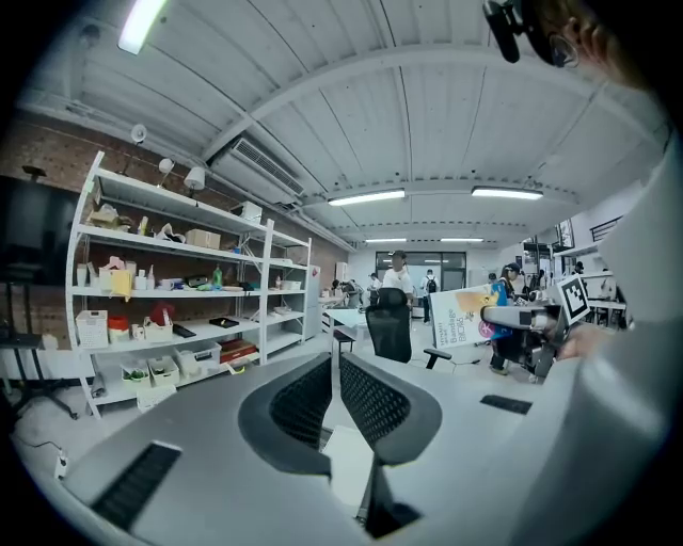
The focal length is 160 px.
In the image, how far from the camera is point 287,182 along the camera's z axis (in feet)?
6.872

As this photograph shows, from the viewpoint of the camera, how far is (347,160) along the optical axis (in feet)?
6.389

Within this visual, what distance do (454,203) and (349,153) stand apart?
2.351 m

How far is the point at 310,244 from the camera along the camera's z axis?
283.9 cm

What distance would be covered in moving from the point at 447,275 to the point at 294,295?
15.709 feet

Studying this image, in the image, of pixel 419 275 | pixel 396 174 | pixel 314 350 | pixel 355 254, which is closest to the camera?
pixel 396 174

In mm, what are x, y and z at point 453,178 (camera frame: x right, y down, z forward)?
(1781, -1465, 1965)

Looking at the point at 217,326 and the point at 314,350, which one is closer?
the point at 217,326

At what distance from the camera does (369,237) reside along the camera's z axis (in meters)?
5.032

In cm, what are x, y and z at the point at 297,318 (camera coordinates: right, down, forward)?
(-72.8, 81.5, 278.6)

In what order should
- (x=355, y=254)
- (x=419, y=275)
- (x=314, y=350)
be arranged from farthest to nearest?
(x=355, y=254) → (x=419, y=275) → (x=314, y=350)

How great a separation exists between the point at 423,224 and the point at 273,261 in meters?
3.820

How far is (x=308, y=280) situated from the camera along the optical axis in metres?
2.900

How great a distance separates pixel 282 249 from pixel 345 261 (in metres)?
3.305

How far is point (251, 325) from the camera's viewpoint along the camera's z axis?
177.8 cm

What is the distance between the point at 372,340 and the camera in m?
1.119

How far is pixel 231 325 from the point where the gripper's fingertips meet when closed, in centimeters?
197.7

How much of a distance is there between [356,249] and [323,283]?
183.4 centimetres

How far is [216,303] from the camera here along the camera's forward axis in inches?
72.74

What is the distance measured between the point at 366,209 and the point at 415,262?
2.802 m

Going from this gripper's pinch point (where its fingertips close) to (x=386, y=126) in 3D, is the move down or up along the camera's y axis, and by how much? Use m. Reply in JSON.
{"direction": "up", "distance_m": 1.627}

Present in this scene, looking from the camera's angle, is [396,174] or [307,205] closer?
[396,174]

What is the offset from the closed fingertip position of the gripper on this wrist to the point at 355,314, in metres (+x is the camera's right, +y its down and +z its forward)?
(0.232, 0.493, 1.980)

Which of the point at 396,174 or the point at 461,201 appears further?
the point at 461,201

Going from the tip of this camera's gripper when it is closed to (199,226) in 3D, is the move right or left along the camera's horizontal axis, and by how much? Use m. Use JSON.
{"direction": "left", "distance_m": 1.699}

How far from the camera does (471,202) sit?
2481 mm

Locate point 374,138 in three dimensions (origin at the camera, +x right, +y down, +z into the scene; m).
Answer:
(0.420, -1.566, 1.518)
